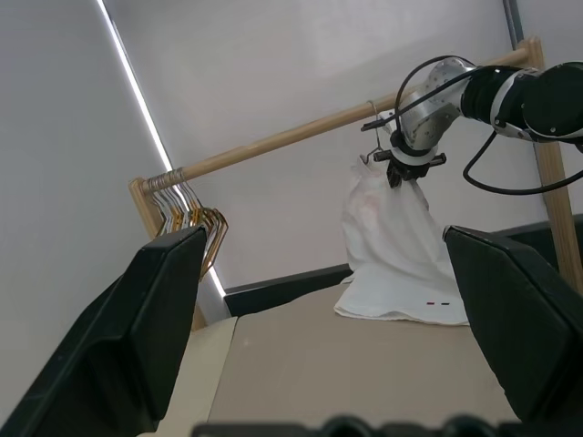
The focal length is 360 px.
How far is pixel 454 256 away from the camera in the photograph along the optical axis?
103 mm

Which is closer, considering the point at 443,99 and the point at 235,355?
the point at 443,99

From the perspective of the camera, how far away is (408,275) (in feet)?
2.060

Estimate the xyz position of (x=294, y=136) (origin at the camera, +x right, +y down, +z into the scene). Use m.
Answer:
(0.009, -0.168, 0.716)

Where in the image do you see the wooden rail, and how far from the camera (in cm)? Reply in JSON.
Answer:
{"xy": [301, 136], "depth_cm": 71.0}

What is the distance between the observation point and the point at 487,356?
8.4 cm

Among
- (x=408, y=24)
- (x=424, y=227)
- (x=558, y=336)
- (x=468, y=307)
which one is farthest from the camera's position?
(x=408, y=24)

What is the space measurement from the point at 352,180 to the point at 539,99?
37.2cm

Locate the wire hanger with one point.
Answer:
[378,146]

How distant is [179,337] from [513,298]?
0.073 m

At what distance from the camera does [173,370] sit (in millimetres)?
78

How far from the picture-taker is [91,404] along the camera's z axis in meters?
0.061

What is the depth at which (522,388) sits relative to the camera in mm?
72

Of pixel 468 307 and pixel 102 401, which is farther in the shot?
pixel 468 307

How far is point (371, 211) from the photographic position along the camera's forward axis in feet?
2.106

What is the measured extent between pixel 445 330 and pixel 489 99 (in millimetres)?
289

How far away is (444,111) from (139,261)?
43.7 cm

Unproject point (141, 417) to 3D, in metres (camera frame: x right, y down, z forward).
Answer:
(-0.030, 0.040, 0.072)

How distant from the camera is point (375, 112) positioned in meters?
0.628
